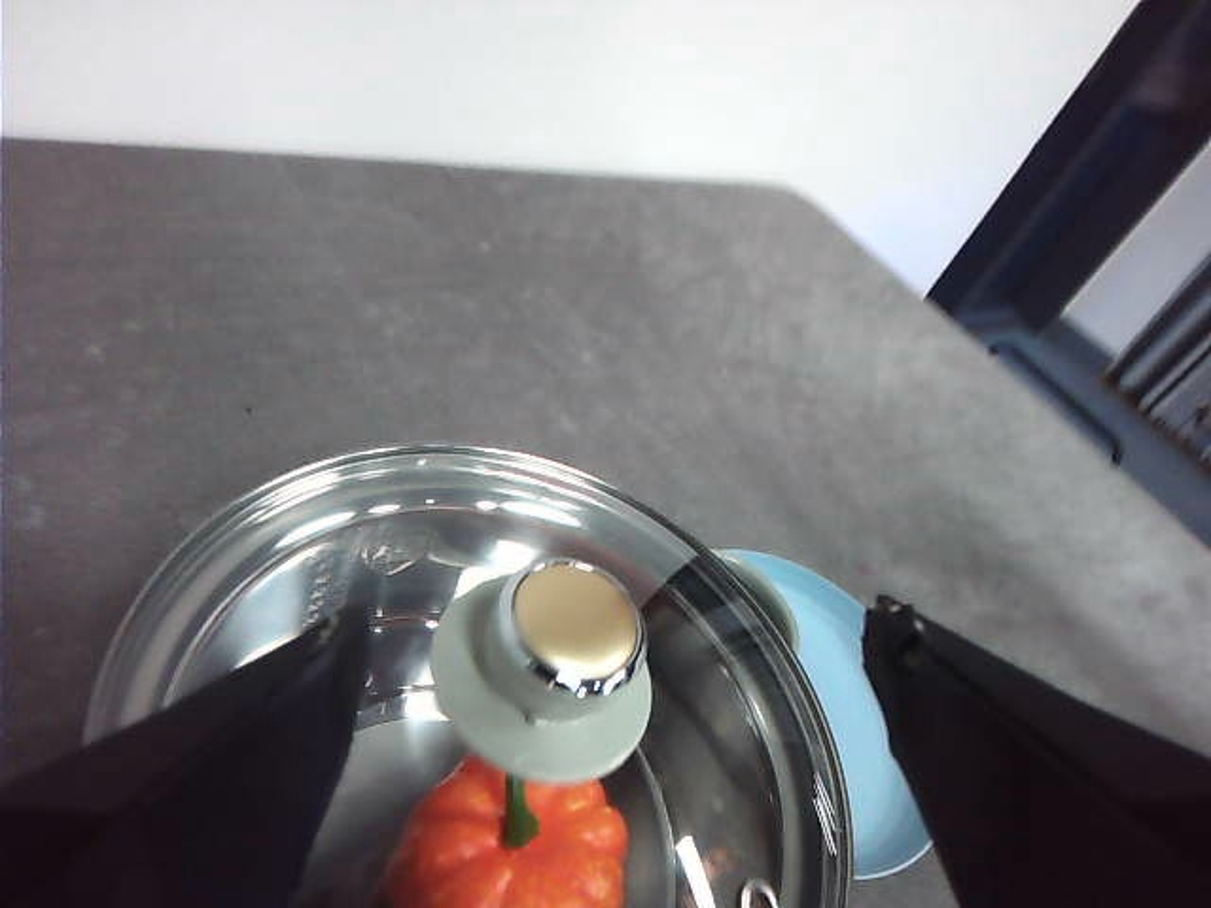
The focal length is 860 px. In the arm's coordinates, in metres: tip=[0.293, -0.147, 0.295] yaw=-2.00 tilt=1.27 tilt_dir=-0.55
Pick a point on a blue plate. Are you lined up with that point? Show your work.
Blue plate: at (890, 827)
Spot straight below the gripper: below the picture
Gap right in the picture ≈ 0.259 m
Gap up in the picture ≈ 0.149 m
Picture right, in the arm's axes = (cos(yaw), sin(yaw)) = (cos(-2.00), sin(-2.00)) = (-0.416, -0.909)
Picture up, in the arm's axes = (-sin(yaw), cos(yaw)) = (0.909, -0.416)
Move = gap right * picture right + gap up * picture up = 0.259 * (-0.416, -0.909) + 0.149 * (0.909, -0.416) = (0.028, -0.297) m
New position = tip + move = (0.293, -0.147) + (0.028, -0.297) = (0.321, -0.444) m
Length of the move = sqrt(0.028^2 + (-0.297)^2) = 0.298 m
Lined up (within 0.02 m)? 0.298 >= 0.02, so no
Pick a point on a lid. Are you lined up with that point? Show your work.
Lid: at (436, 538)
Spot straight below the gripper: below the picture
Gap right in the picture ≈ -0.020 m
Gap up in the picture ≈ 0.160 m
Picture right, in the arm's axes = (cos(yaw), sin(yaw)) = (cos(-2.00), sin(-2.00)) = (-0.416, -0.909)
Picture up, in the arm's axes = (-sin(yaw), cos(yaw)) = (0.909, -0.416)
Move = gap right * picture right + gap up * picture up = -0.020 * (-0.416, -0.909) + 0.160 * (0.909, -0.416) = (0.154, -0.048) m
New position = tip + move = (0.293, -0.147) + (0.154, -0.048) = (0.447, -0.195) m
Length of the move = sqrt(0.154^2 + (-0.048)^2) = 0.161 m
Lined up (within 0.02 m)? 0.161 >= 0.02, so no
